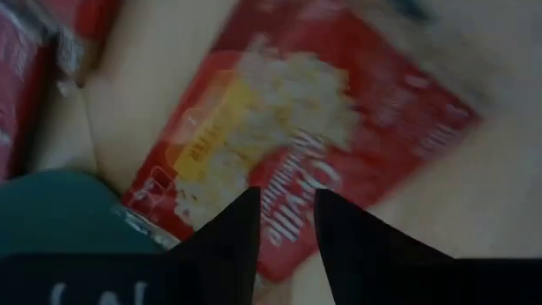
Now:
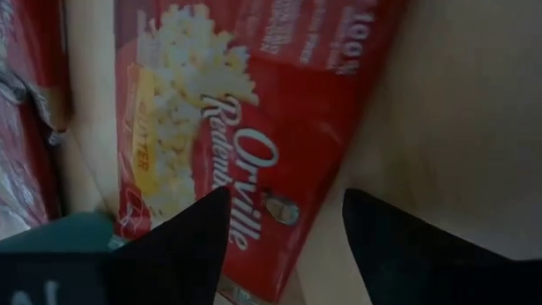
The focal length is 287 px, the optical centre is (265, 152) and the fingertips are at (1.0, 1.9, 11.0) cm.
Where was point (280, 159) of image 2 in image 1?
[339, 191]
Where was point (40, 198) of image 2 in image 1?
[9, 143]
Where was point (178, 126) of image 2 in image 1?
[256, 139]
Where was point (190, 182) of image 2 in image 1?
[242, 182]
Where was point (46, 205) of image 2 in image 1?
[12, 152]
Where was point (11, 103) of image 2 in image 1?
[27, 41]
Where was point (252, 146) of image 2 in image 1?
[320, 175]
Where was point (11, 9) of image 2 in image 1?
out of view
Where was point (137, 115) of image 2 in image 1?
[214, 115]
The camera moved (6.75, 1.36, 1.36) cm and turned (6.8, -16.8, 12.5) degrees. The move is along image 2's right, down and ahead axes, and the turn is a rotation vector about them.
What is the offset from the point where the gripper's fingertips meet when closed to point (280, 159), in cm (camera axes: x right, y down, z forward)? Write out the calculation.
Same point in image 1: (339, 191)
Lens distortion: small
Corrected for the turn = (339, 191) rotated by (-6.8, 16.8, -12.5) degrees = (454, 204)
Parallax in x = 454 − 280 = 174 px
Pixels from centre = 454 − 265 = 189 px
Depth = (focal length × move right − pixels from centre × move ahead) ÷ parallax = (287 × 6.75 − 189 × 1.36) ÷ 174 = (1937.25 − 257.04) ÷ 174 = 1680.21 ÷ 174 = 9.7 cm
Right of the camera = (x − centre x) × depth ÷ focal length = (280 − 265) × 9.7 ÷ 287 = 0.5 cm
Down from the camera = (y − centre y) × depth ÷ focal length = (159 − 152) × 9.7 ÷ 287 = 0.2 cm
From the fingertips = (right, down, depth) − fingertips = (0.5, 0.2, 9.7) − (1.0, 1.9, 11.0) = (-0.5, -1.7, -1.3) cm
Would the fingertips close on that exact spot? no
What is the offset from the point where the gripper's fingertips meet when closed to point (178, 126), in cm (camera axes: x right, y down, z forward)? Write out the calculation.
Same point in image 1: (256, 139)
Lens distortion: small
Corrected for the turn = (256, 139) rotated by (-6.8, 16.8, -12.5) degrees = (342, 166)
Parallax in x = 342 − 178 = 164 px
Pixels from centre = 342 − 265 = 77 px
Depth = (focal length × move right − pixels from centre × move ahead) ÷ parallax = (287 × 6.75 − 77 × 1.36) ÷ 164 = (1937.25 − 104.72) ÷ 164 = 1832.53 ÷ 164 = 11.2 cm
Right of the camera = (x − centre x) × depth ÷ focal length = (178 − 265) × 11.2 ÷ 287 = -3.4 cm
Down from the camera = (y − centre y) × depth ÷ focal length = (126 − 152) × 11.2 ÷ 287 = -1.0 cm
From the fingertips = (right, down, depth) − fingertips = (-3.4, -1.0, 11.2) − (1.0, 1.9, 11.0) = (-4.4, -2.9, 0.2) cm
Would the fingertips close on that exact spot? no
